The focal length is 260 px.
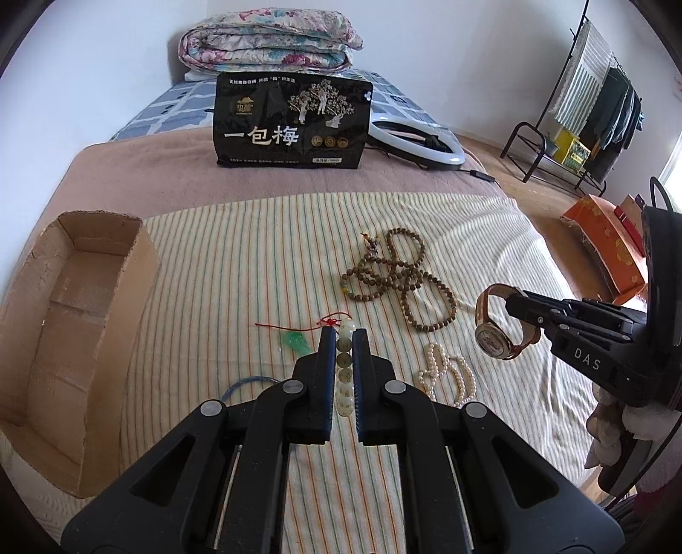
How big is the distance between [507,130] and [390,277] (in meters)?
2.229

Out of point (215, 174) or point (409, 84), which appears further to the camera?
point (409, 84)

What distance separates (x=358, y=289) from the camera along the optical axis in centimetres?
26.9

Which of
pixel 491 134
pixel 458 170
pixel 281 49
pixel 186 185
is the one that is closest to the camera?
pixel 186 185

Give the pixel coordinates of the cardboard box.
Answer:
[77, 324]

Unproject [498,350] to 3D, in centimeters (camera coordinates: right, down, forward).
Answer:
(11.5, 5.9, 16.1)

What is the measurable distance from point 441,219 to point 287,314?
26.3cm

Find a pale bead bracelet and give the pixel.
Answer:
(344, 367)

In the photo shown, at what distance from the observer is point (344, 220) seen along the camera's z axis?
1.069 feet

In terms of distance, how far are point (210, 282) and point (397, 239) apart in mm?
222

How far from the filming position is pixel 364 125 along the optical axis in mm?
360

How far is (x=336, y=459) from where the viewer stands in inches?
6.59

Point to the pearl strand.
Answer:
[448, 375]

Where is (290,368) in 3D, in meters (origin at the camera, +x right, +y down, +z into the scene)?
(-0.043, 0.084, 0.208)

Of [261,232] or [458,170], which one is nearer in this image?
[261,232]

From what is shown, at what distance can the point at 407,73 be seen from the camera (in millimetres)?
1284

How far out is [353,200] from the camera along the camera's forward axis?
355mm

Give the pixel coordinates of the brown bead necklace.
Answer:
[397,277]

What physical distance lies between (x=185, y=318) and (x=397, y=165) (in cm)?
42.1

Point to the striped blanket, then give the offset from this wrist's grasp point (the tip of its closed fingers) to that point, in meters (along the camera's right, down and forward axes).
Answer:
(264, 239), offset (-0.086, -0.068, 0.154)

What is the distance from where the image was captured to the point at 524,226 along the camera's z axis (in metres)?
0.420

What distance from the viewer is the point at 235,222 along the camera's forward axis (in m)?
0.293
